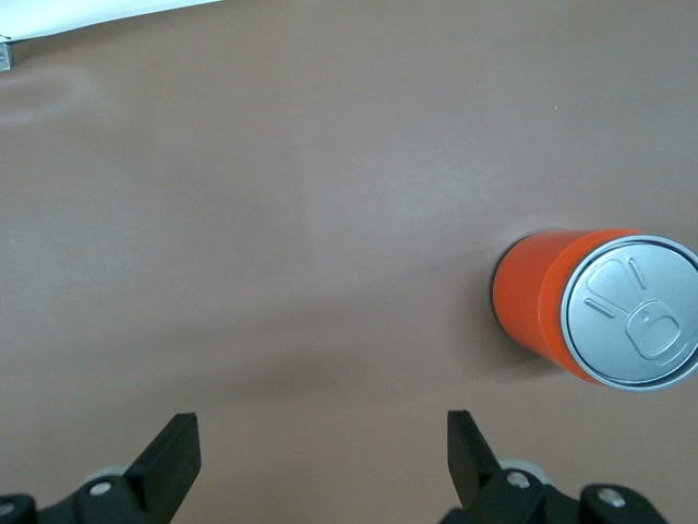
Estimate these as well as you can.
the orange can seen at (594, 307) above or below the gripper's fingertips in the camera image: Above
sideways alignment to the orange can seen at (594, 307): Right: 27 cm
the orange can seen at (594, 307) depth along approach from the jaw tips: 27 cm
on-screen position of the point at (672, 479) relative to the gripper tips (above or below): Below
